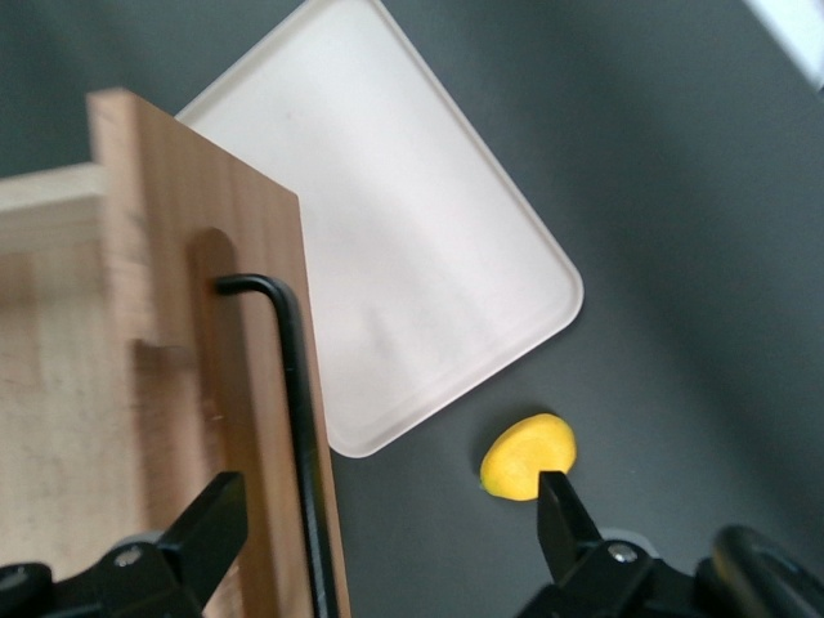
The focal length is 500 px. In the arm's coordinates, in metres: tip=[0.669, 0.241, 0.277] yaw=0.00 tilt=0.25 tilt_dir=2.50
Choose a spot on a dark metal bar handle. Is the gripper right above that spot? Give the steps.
Dark metal bar handle: at (298, 425)
Spot straight below the gripper: (475, 373)
Offset right in the picture ≈ -0.036 m
Offset up in the picture ≈ 0.013 m (measured in the arm's xy plane; from this camera angle, the point appears below the landing spot)
Picture right, in the arm's axes = (cos(yaw), sin(yaw)) = (cos(0.00), sin(0.00)) = (1.000, 0.000)
Picture up, in the arm's axes = (-sin(yaw), cos(yaw)) = (0.000, 1.000)
Move = offset right × picture right + offset up × picture up = -0.036 × (1.000, 0.000) + 0.013 × (0.000, 1.000) = (-0.036, 0.013) m
New position = tip + move = (0.669, 0.241) + (-0.036, 0.013) = (0.633, 0.254) m
Length of the move = √((-0.036)² + 0.013²) = 0.038 m
Lined up (within 0.02 m)? 0.038 ≥ 0.02, so no
